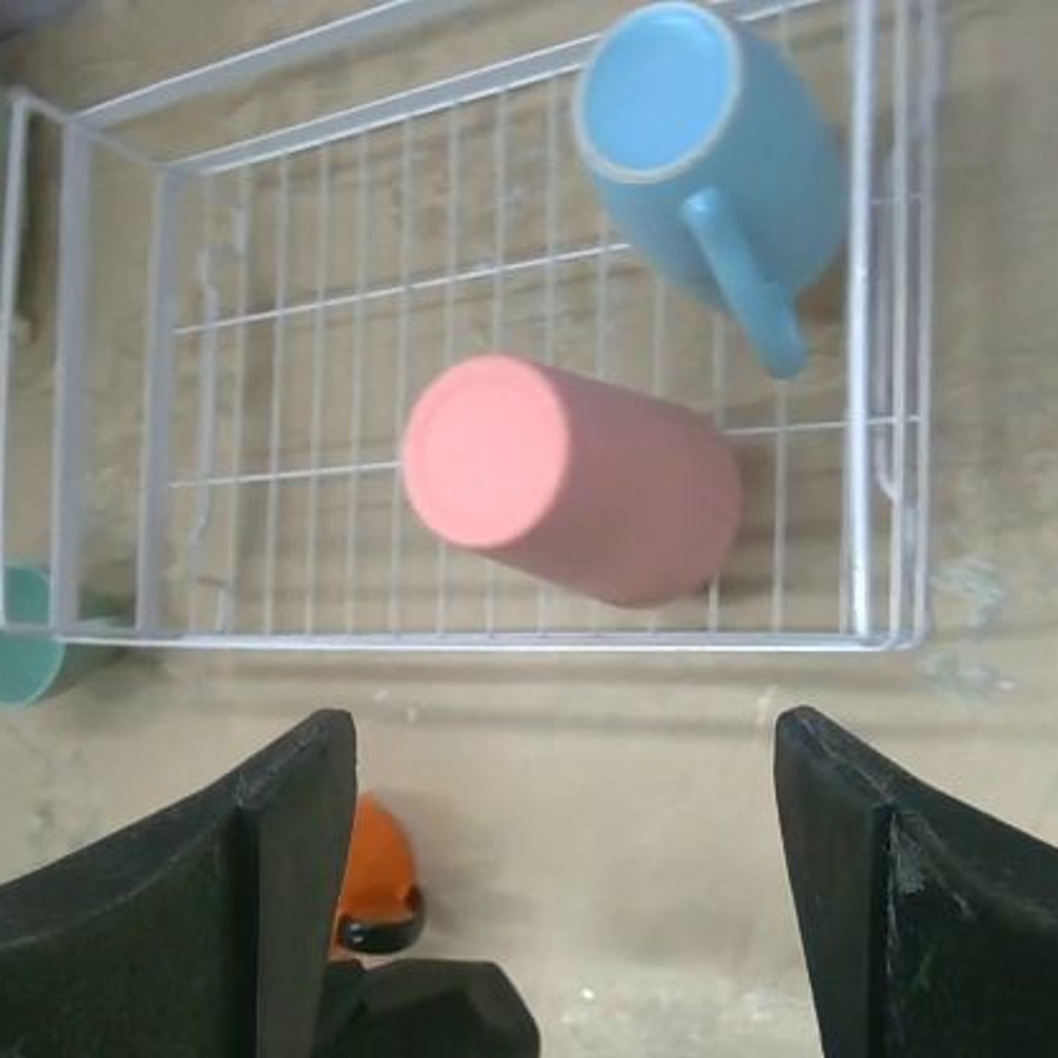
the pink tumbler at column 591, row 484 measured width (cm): 6.7
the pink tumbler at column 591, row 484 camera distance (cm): 31.6
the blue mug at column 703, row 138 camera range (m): 0.301
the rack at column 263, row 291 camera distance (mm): 577
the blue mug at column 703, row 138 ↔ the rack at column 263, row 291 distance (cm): 35.5
